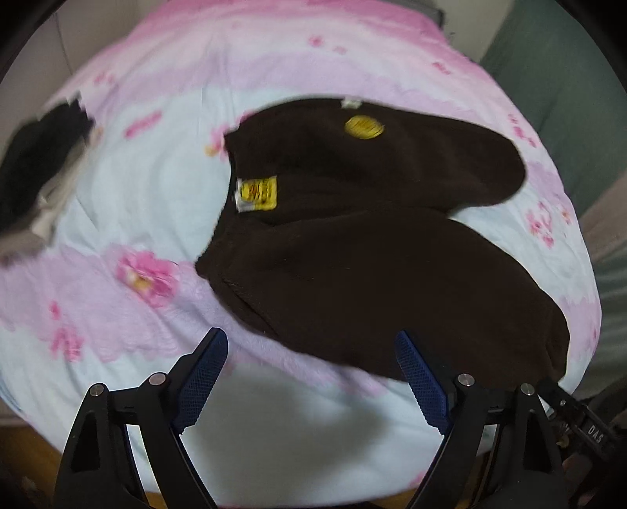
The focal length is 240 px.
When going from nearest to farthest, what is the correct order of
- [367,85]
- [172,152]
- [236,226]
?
[236,226] < [172,152] < [367,85]

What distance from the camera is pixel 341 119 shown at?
0.746ft

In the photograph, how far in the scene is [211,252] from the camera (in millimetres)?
192

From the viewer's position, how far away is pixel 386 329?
181mm

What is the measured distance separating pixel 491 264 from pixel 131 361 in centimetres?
38.9

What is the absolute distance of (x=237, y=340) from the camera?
0.174 m

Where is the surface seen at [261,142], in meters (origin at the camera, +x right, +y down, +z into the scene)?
(-0.049, -0.127, 0.221)

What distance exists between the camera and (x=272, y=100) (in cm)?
26.1

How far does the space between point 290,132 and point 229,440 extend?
28.5 centimetres

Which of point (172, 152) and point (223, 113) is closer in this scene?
point (172, 152)

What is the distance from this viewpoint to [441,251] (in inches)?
8.36

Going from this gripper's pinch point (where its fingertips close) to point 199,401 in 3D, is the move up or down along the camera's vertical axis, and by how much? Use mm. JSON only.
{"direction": "down", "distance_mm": 18}

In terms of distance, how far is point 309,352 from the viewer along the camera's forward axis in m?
0.175

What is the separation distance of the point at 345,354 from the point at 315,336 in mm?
29

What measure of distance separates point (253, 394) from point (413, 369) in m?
0.121

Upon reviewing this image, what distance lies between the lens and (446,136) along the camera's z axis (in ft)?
0.832

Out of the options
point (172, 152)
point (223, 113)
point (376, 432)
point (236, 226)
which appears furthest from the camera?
point (223, 113)

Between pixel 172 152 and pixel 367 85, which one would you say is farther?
pixel 367 85

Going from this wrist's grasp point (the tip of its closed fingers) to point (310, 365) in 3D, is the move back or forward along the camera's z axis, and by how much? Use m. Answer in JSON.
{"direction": "forward", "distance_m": 0.042}

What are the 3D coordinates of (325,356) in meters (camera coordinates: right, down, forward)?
(0.012, 0.070, 0.175)

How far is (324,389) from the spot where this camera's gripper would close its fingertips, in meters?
0.066

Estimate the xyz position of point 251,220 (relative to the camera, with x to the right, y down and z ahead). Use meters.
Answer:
(-0.049, -0.039, 0.196)

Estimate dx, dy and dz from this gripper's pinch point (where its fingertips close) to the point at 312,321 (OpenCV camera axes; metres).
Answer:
(0.002, 0.005, 0.042)

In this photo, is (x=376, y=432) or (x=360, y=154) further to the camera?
(x=360, y=154)

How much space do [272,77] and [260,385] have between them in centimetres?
38.6

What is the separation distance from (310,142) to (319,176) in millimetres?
42

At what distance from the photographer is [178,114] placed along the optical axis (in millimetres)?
236
